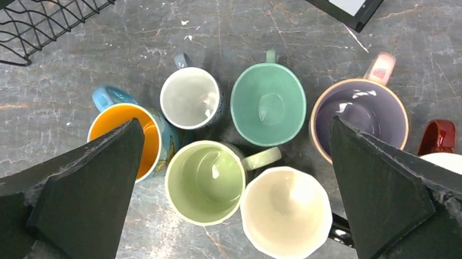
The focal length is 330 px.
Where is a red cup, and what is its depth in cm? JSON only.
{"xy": [438, 139], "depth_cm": 32.7}
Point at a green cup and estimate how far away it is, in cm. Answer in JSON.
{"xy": [267, 94], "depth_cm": 42.9}
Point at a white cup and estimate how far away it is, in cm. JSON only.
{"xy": [191, 99], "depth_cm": 40.1}
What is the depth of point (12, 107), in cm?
50.7
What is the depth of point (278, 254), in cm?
29.9
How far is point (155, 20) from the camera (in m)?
0.486
